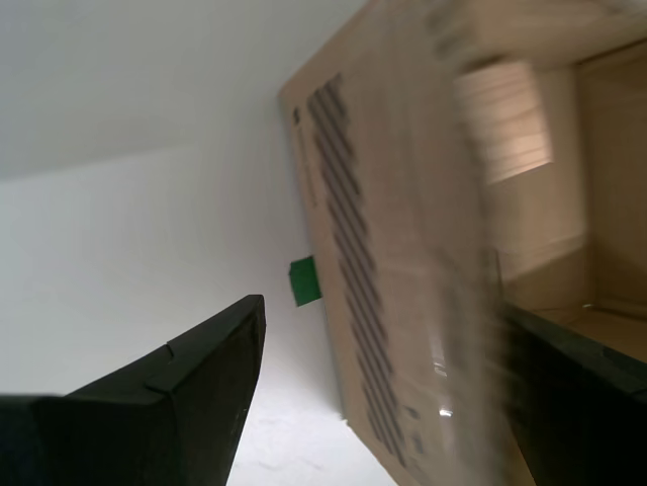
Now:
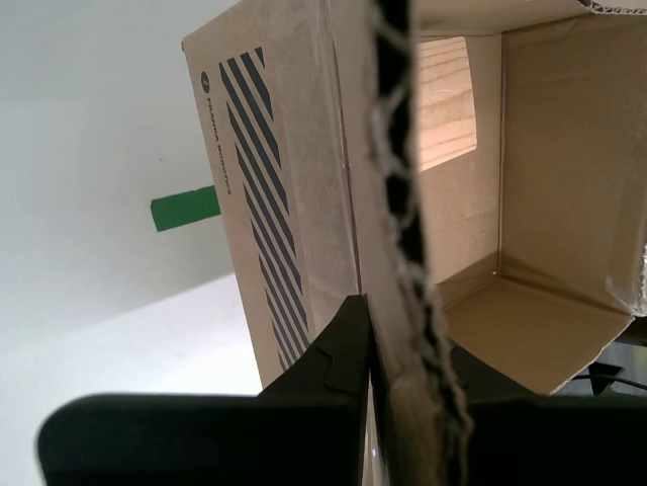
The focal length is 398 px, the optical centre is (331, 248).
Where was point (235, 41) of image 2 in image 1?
[320, 73]
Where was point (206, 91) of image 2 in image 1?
[297, 123]
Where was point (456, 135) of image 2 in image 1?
[528, 148]
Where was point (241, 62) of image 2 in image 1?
[324, 90]
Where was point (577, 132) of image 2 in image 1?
out of view
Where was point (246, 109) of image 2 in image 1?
[330, 126]
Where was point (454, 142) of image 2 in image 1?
[526, 155]
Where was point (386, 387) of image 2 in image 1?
on the gripper
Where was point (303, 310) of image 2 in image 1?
[380, 291]
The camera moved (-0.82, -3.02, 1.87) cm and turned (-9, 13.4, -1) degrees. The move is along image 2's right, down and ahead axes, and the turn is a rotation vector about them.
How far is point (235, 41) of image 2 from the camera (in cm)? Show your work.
Same point in image 1: (320, 73)
Lens distortion: small
With the camera's turn undone = (320, 73) rotated by (9, -13.4, 1) degrees = (223, -17)
Disparity in y = -17 - 41 = -58 px
Pixels from centre = -17 - 248 = -265 px
Depth = (focal length * move down - pixels from centre * move ahead) / disparity = (398 * (-3.02) - (-265) * 1.87) / (-58) = (-1201.96 - (-495.55)) / (-58) = -706.41 / (-58) = 12.2 cm
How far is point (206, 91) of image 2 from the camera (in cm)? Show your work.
Same point in image 1: (297, 123)
Lens distortion: small
With the camera's turn undone = (297, 123) rotated by (9, -13.4, 1) degrees = (197, 40)
Disparity in y = 40 - 91 = -51 px
Pixels from centre = 40 - 248 = -208 px
Depth = (focal length * move down - pixels from centre * move ahead) / disparity = (398 * (-3.02) - (-208) * 1.87) / (-51) = (-1201.96 - (-388.96)) / (-51) = -813 / (-51) = 15.9 cm
